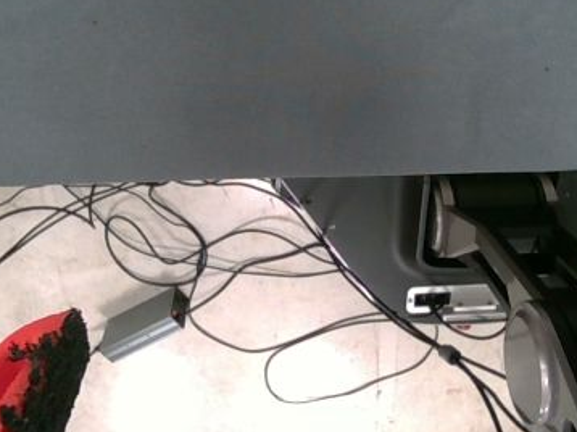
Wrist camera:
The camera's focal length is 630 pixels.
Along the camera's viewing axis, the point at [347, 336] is 1537 millimeters out.
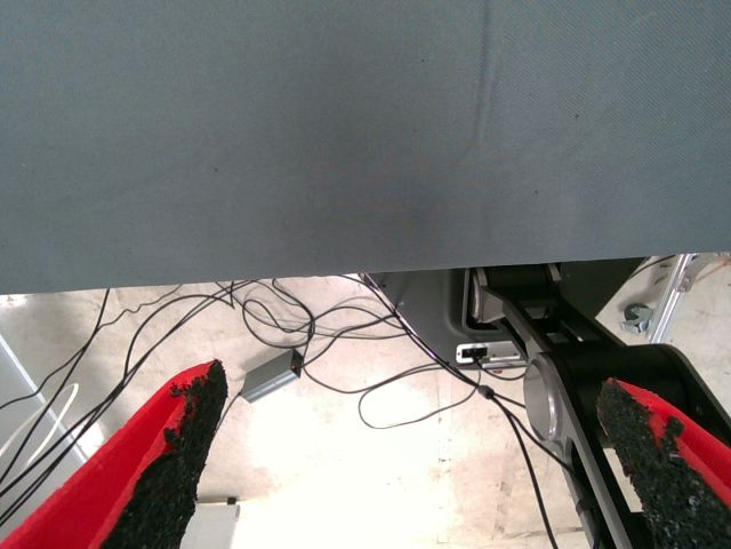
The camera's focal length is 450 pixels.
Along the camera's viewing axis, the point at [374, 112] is 200 millimeters out.
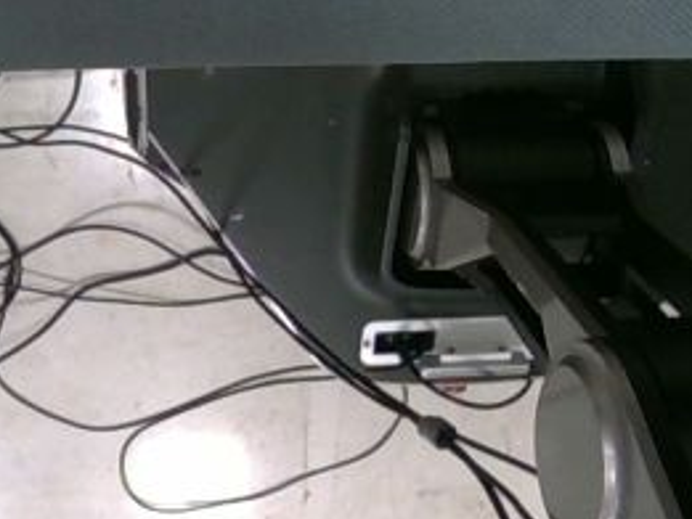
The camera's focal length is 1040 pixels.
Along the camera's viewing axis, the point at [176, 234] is 1285 millimeters out.
